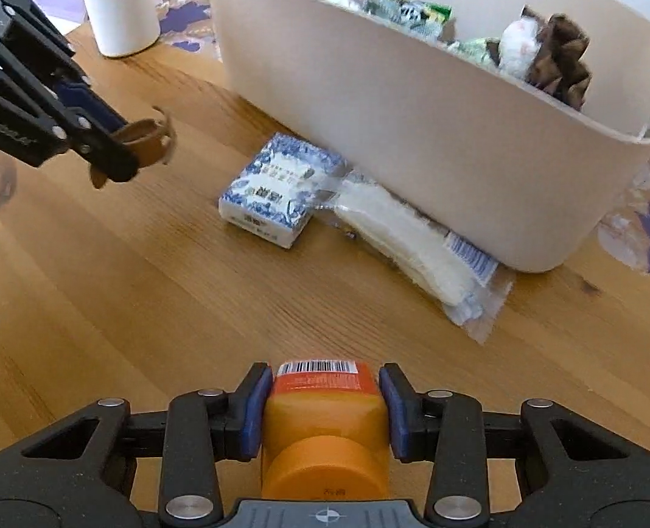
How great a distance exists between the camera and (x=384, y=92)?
0.661 ft

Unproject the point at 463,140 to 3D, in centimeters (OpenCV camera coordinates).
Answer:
(6.0, -5.3, 18.6)

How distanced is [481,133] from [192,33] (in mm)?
300

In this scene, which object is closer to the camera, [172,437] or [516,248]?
[172,437]

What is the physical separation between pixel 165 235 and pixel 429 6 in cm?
27.2

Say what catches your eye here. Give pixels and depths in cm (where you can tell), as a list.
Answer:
- orange bottle (324, 426): 10.0 cm
- clip (151, 141)

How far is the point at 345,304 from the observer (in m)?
0.215

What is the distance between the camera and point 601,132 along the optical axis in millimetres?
133

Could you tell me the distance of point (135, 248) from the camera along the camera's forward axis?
0.743ft

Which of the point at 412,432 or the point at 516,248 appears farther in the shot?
the point at 516,248

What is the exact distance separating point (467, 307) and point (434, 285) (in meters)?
0.022

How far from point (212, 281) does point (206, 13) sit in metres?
0.306

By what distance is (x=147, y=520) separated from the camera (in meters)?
0.055

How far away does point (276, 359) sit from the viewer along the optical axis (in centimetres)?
19.7

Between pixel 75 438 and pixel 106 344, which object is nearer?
pixel 75 438

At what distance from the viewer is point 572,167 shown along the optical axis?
0.154m

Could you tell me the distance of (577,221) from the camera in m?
0.178

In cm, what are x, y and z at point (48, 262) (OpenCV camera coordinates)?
(-15.2, -0.1, 21.8)
